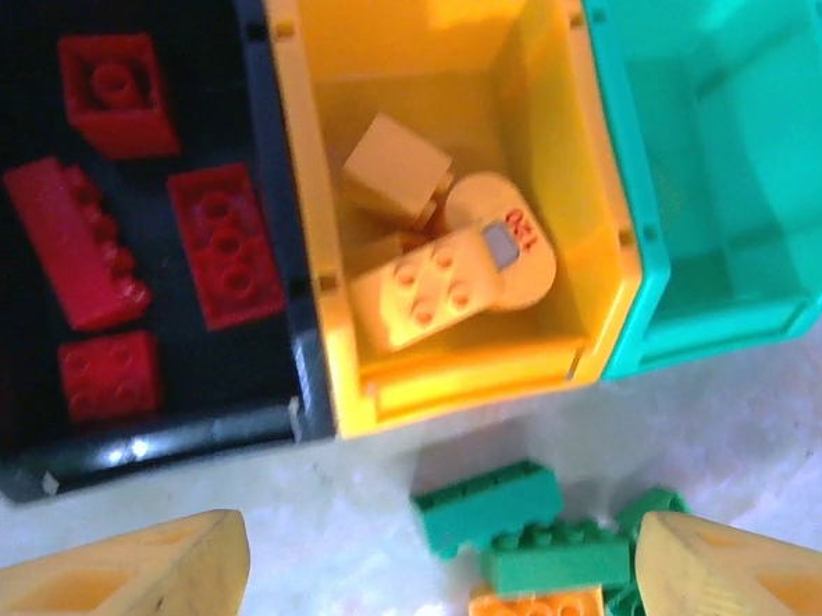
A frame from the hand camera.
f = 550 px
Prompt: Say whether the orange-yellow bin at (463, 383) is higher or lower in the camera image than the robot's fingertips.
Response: In the camera image, the orange-yellow bin at (463, 383) appears higher than the robot's fingertips.

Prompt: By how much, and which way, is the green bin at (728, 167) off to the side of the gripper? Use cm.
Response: 15.4 centimetres right.

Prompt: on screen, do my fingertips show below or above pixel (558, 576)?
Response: The fingertips appear above pixel (558, 576) in the image.

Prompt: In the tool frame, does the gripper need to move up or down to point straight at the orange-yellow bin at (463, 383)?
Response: The gripper should go down.

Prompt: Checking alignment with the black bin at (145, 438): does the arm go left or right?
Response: The black bin at (145, 438)? left.

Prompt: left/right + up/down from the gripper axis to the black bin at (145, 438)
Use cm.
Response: Shift 10.9 centimetres left and 5.9 centimetres down.

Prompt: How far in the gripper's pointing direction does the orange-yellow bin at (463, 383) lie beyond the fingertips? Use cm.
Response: 12.3 centimetres from the fingertips.

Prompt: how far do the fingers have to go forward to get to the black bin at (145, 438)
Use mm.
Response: Estimated 84 millimetres.

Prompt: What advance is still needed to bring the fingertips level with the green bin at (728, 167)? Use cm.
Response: 23.7 centimetres more.

